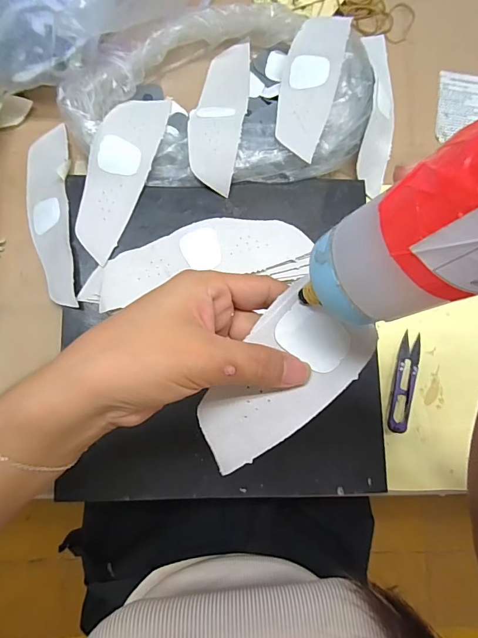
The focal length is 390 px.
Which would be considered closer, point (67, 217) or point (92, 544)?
point (67, 217)

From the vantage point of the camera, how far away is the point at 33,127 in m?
0.408

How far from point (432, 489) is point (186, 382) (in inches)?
12.18

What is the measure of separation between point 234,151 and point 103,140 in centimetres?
12.5

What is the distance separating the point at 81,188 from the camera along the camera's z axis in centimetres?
37.7

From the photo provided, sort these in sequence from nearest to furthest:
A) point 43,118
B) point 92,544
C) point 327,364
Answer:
1. point 327,364
2. point 43,118
3. point 92,544

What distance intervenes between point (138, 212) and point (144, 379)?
0.253 metres

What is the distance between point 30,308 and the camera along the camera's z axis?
38.1cm

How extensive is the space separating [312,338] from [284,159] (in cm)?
23.2

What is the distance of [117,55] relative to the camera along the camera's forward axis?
38.0 centimetres

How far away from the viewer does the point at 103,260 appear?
0.367 meters

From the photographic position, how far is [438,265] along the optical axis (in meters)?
0.117

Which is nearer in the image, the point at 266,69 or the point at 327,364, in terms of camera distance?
the point at 327,364

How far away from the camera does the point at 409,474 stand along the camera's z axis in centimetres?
37.1

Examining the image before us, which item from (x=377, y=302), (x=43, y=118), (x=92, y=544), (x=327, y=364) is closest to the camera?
(x=377, y=302)

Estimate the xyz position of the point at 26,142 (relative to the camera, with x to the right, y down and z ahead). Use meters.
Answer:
(-0.225, -0.186, 0.407)

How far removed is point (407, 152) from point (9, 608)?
141.0 cm

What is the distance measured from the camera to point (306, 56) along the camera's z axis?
0.388 metres

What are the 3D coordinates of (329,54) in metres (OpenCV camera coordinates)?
(0.090, -0.262, 0.383)

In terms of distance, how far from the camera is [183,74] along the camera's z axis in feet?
1.407

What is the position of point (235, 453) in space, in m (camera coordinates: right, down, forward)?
(-0.002, 0.078, 0.225)

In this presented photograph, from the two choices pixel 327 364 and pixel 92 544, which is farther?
pixel 92 544

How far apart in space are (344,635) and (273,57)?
0.509 metres
